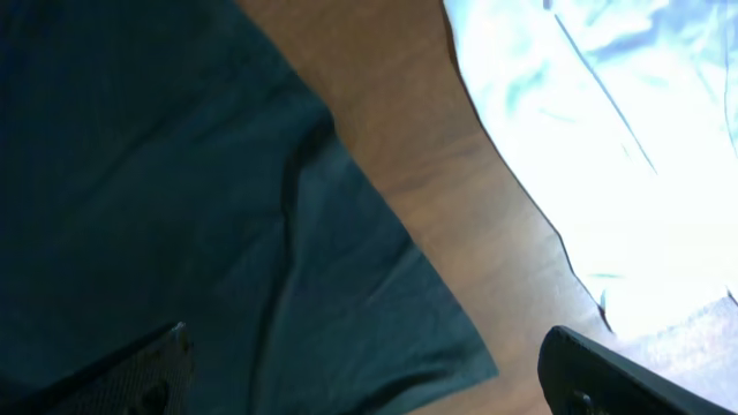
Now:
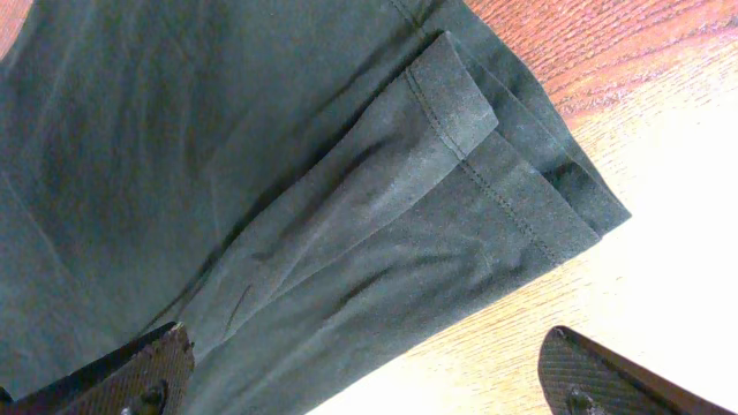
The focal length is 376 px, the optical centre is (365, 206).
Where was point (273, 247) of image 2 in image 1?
[218, 274]
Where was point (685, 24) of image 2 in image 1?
[451, 149]
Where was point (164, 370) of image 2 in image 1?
on the gripper
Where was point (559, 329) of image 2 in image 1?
on the gripper
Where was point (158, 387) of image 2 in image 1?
on the gripper
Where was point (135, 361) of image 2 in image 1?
on the gripper
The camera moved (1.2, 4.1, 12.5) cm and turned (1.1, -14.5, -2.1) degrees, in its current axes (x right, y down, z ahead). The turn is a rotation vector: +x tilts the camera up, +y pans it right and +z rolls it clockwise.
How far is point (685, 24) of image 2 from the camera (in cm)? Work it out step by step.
In image 1: (451, 149)
Lens distortion: small
Without the rotation = (451, 149) rotated by (-1.1, 14.5, 2.1) degrees = (562, 157)
Shift in y = 157 - 24 = 133 px
Pixels from centre = 157 - 206 = -49 px
Depth = (focal length * move down - pixels from centre * move ahead) / shift = (376 * 4.1 - (-49) * 12.5) / 133 = (1541.6 - (-612.5)) / 133 = 2154.1 / 133 = 16.2 cm
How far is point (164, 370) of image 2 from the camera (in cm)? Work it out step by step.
In image 1: it moves with the camera, so can't triangulate
Depth ~ 8.2 cm
